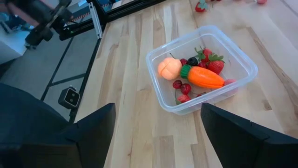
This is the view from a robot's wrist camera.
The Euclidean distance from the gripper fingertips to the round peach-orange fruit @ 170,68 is 23.6 centimetres.
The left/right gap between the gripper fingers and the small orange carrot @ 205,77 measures 10.0 centimetres right.
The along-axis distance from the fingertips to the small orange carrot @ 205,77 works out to 18.8 centimetres.
